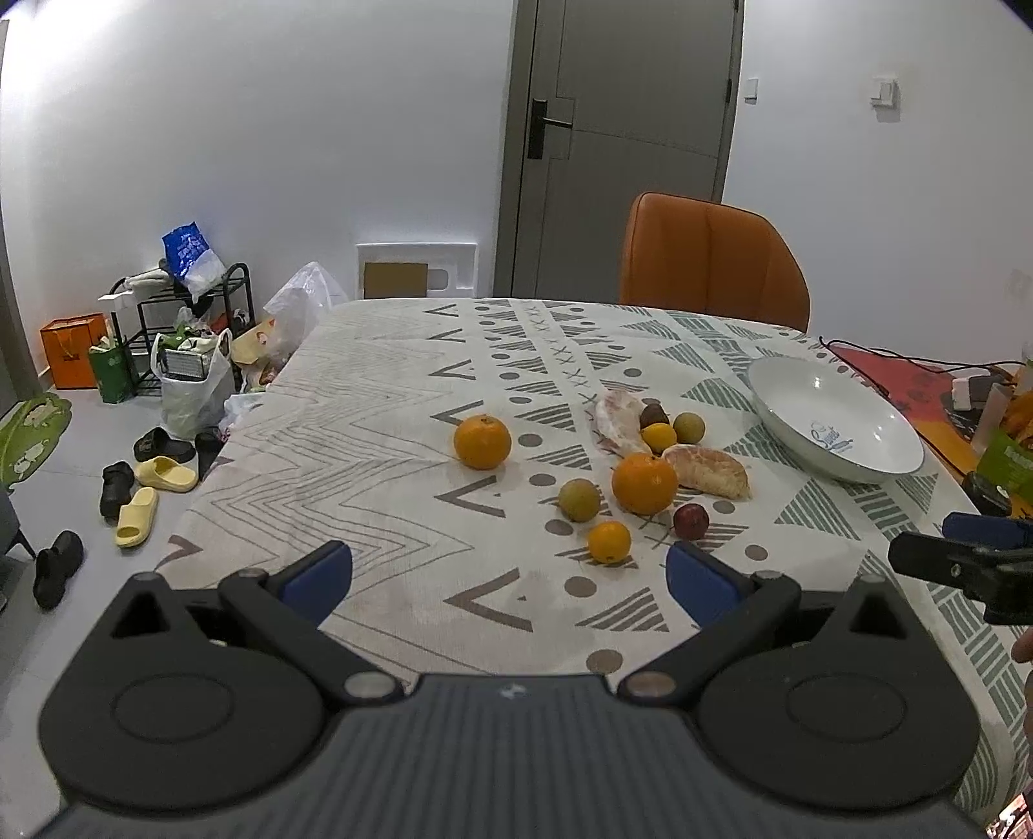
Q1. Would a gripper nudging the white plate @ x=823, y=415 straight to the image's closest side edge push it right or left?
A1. right

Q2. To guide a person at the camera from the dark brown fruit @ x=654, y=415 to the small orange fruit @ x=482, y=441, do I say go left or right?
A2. left

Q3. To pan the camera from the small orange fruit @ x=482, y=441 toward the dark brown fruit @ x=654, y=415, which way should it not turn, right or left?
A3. left

